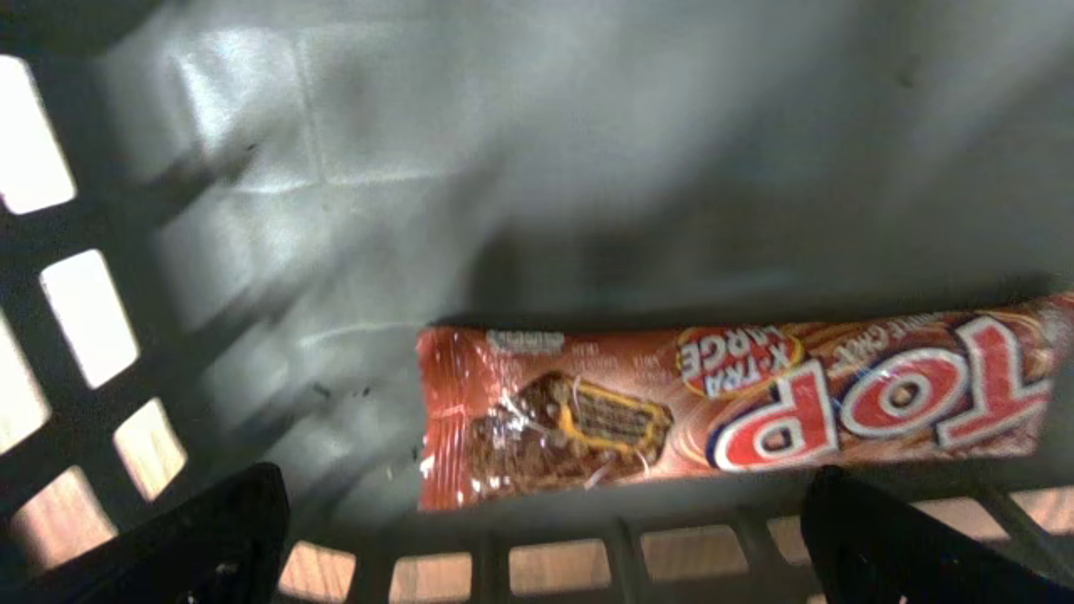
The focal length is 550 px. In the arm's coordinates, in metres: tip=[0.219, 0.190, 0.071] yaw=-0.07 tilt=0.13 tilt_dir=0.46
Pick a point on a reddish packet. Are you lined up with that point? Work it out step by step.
Reddish packet: at (568, 410)
Spot straight below the gripper: (518, 376)
Error right in the image ≈ 0.013 m
Error up in the image ≈ -0.009 m
Image right, in the arm's axes = (cos(yaw), sin(yaw)) = (cos(-0.07), sin(-0.07)) = (0.998, -0.070)
Image up, in the arm's axes = (-sin(yaw), cos(yaw)) = (0.070, 0.998)
Move = error right × image right + error up × image up = 0.013 × (0.998, -0.070) + (-0.009) × (0.070, 0.998) = (0.012, -0.010) m
Goal = tip + move = (0.219, 0.190) + (0.012, -0.010) = (0.231, 0.180) m
Length of the move = √(0.012² + (-0.010)²) = 0.016 m
Lined up (within 0.02 m)? 0.016 < 0.02, so yes
